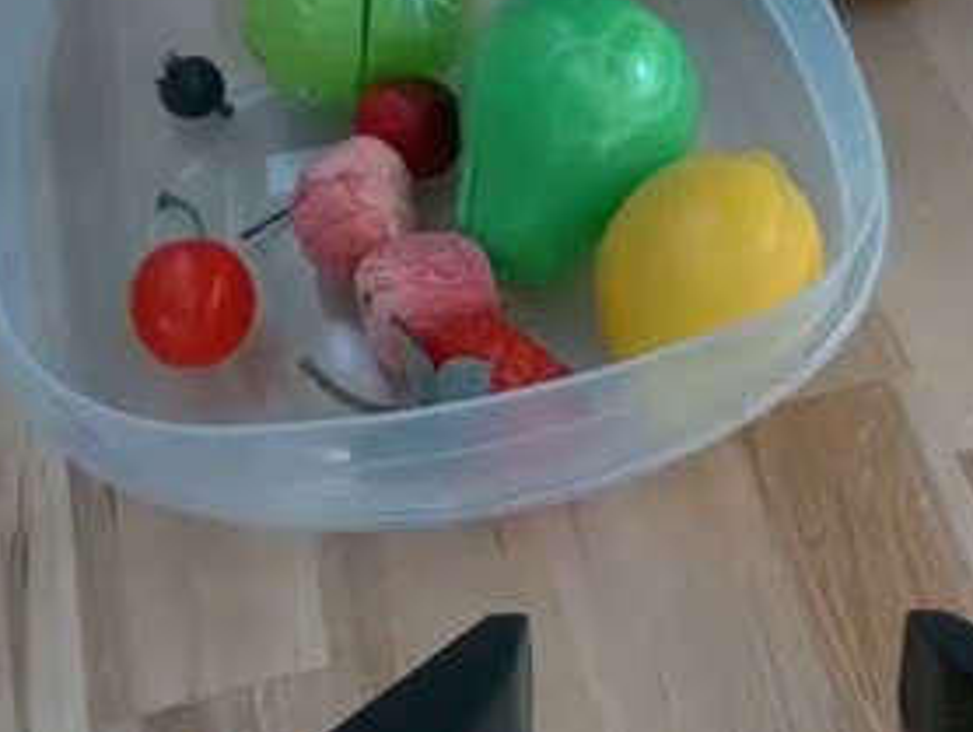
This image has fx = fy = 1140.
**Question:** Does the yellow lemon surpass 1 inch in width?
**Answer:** Yes

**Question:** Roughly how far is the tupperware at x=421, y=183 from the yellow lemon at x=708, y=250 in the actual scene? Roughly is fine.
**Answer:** approx 3 inches

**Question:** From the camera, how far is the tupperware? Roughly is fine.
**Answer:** Close to 10 inches.

